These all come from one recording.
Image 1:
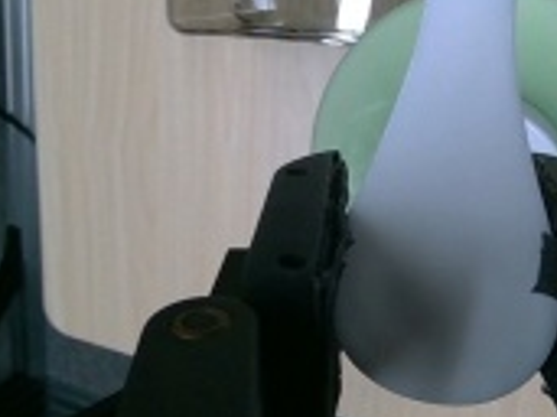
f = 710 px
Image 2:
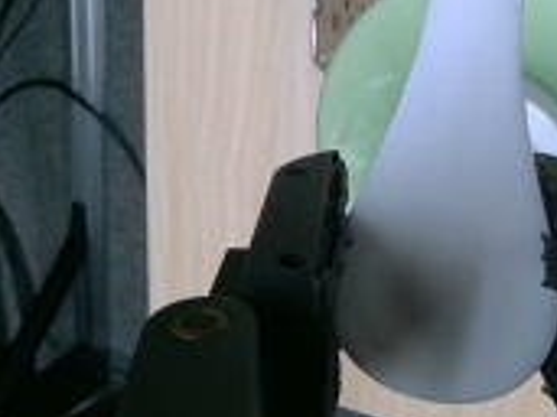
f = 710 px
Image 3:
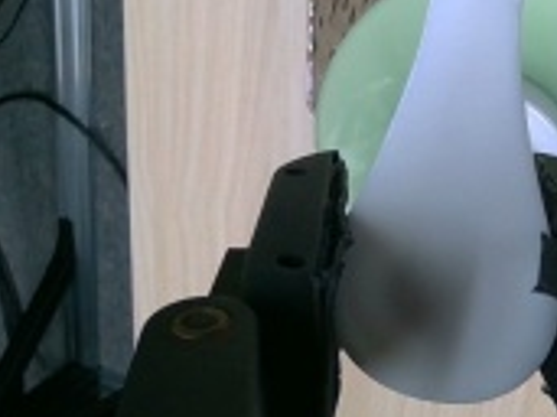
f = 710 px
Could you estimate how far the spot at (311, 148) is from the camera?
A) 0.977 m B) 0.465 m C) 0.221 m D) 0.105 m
B) 0.465 m
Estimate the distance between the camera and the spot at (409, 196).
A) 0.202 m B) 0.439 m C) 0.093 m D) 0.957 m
C) 0.093 m
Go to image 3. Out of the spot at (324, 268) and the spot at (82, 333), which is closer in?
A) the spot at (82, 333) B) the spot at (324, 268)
B) the spot at (324, 268)
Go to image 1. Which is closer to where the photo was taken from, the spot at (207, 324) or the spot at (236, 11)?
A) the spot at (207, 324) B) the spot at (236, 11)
A) the spot at (207, 324)
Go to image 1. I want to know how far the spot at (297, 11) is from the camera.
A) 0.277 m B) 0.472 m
B) 0.472 m
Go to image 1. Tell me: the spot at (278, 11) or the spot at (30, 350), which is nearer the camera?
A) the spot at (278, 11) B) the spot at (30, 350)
A) the spot at (278, 11)
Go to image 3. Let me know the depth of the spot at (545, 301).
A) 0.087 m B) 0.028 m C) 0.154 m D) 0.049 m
A) 0.087 m
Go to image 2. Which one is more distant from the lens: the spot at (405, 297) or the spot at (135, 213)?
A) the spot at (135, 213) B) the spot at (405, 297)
A) the spot at (135, 213)
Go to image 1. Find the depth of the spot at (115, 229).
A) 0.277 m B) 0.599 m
B) 0.599 m
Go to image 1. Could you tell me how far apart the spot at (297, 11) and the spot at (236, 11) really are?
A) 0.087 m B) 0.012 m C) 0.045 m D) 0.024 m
C) 0.045 m
